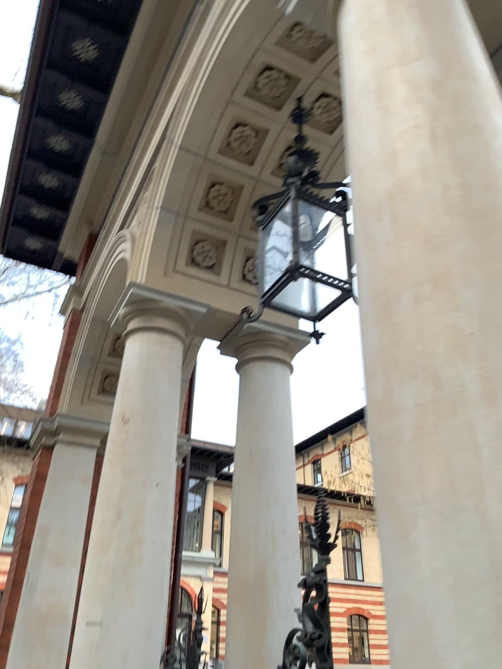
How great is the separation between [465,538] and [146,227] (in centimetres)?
301

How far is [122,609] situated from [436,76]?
2.34 m

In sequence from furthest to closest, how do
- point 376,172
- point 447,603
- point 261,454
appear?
point 261,454 → point 376,172 → point 447,603

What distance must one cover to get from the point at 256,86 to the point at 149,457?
6.97 ft

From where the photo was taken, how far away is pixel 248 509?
2.93 meters

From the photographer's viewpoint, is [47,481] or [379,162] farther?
[47,481]

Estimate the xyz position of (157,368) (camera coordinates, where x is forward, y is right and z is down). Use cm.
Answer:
(301, -50, 22)

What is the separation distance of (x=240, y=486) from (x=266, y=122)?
211 centimetres

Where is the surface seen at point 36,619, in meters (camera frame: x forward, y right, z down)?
(4.13, -1.58, 2.17)

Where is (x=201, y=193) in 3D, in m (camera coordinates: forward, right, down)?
(3.47, -0.30, -0.84)

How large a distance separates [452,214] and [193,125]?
260 centimetres

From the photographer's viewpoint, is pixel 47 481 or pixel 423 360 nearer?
pixel 423 360

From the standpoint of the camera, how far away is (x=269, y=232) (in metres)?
2.72

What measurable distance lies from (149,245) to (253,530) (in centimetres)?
175

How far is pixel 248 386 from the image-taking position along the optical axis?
3.31 metres

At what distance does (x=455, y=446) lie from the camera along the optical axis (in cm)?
78

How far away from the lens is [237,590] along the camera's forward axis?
2.78 m

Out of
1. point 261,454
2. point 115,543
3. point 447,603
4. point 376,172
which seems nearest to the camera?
point 447,603

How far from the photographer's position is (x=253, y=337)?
3.44m

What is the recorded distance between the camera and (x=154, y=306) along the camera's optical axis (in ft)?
10.6

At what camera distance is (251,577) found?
2.77 metres

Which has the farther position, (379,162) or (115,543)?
(115,543)

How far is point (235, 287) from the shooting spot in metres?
3.52
